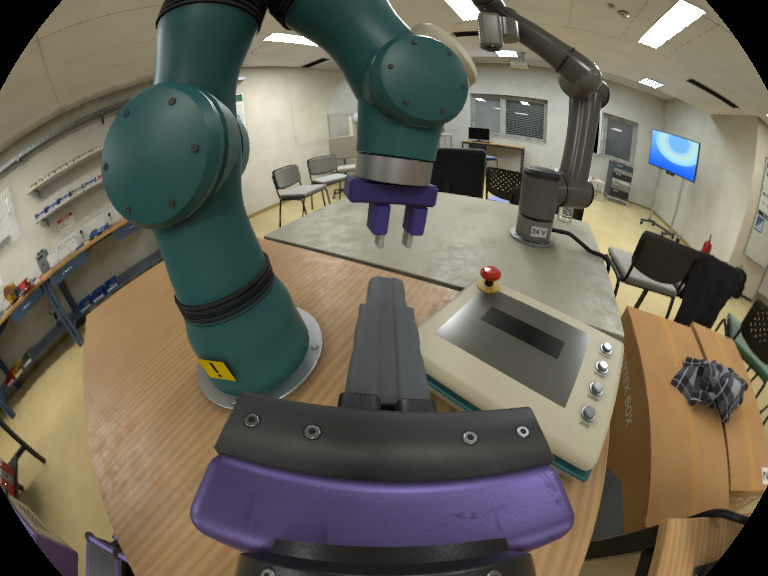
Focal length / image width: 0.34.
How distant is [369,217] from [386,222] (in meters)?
0.028

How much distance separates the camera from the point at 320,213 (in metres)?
1.007

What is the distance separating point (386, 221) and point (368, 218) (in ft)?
0.106

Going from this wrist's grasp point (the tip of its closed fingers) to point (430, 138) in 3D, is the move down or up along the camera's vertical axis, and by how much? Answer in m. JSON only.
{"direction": "up", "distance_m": 0.172}

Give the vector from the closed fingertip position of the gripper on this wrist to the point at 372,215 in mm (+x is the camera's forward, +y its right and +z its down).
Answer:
(166, -16, -96)

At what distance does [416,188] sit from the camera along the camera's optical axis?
0.315 meters

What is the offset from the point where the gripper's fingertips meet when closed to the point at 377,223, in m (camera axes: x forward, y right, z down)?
(0.166, -0.009, -0.085)

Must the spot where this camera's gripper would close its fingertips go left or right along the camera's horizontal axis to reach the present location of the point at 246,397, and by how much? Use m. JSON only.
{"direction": "left", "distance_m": 0.036}

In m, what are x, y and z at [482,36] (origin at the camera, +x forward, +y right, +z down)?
(0.356, 0.220, -0.563)

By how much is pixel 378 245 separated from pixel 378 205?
6.0 cm

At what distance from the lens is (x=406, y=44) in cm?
18.0

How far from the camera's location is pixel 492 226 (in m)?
0.794

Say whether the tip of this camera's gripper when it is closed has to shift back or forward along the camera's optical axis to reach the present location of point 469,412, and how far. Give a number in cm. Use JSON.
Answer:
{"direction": "back", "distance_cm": 10.8}

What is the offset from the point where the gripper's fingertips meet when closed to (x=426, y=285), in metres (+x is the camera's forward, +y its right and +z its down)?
(0.374, 0.088, -0.006)

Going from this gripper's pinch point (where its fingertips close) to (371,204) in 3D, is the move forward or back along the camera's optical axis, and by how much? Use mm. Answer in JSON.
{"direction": "forward", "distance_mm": 169}

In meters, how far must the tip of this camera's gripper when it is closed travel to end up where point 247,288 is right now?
0.202

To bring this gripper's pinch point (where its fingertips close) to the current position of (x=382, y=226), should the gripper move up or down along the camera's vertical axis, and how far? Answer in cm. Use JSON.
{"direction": "up", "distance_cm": 8.2}

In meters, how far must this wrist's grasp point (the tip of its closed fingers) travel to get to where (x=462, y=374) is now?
0.181

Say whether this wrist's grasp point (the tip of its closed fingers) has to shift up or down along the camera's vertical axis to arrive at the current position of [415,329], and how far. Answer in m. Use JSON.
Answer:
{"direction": "down", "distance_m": 0.018}

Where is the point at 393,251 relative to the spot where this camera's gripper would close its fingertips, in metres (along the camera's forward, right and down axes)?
(0.511, 0.024, -0.097)
